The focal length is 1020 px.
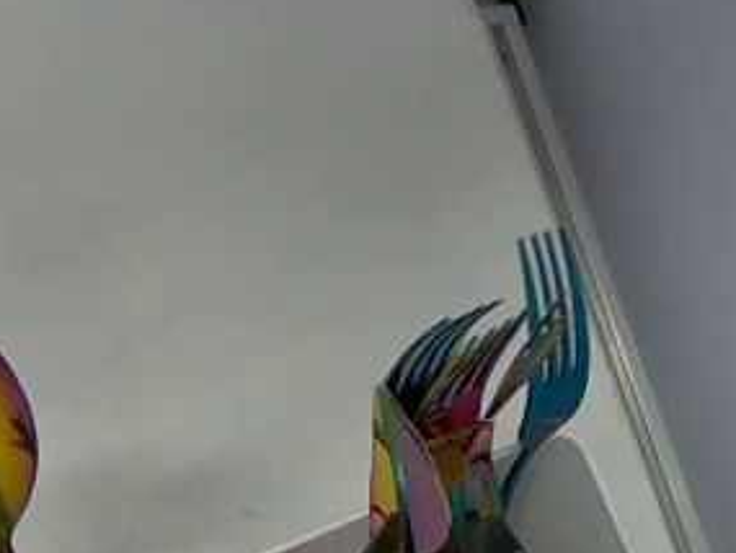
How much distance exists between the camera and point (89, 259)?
386mm

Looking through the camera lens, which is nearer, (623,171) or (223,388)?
(223,388)

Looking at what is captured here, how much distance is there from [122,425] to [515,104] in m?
0.25

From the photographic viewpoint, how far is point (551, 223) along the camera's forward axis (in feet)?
1.55

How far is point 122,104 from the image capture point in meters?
0.41

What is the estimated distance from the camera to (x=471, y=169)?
0.47m

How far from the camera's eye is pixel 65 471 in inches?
13.97

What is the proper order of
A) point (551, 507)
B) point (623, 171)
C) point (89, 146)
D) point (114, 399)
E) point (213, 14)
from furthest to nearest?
1. point (623, 171)
2. point (213, 14)
3. point (89, 146)
4. point (114, 399)
5. point (551, 507)

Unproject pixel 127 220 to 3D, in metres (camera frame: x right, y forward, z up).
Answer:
(-0.090, 0.397, 0.020)

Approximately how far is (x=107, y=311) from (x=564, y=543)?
0.19 meters

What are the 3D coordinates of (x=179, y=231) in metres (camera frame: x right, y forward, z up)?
(-0.072, 0.403, 0.017)

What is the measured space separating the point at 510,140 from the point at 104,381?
0.717 ft

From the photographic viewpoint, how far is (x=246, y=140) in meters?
0.43

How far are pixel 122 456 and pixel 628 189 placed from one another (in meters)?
0.28

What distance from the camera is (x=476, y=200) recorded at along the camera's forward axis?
46.1cm

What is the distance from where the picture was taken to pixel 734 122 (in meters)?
0.44

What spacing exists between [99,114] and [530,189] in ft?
0.63

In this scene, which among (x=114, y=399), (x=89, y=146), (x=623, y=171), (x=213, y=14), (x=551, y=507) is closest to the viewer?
(x=551, y=507)

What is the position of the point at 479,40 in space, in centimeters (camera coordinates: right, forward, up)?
(5.3, 49.4, 11.1)

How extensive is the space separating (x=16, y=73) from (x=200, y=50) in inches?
2.89

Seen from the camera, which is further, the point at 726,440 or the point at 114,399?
the point at 726,440

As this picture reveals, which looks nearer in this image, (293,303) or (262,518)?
(262,518)

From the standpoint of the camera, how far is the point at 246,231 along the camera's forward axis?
41.4 centimetres
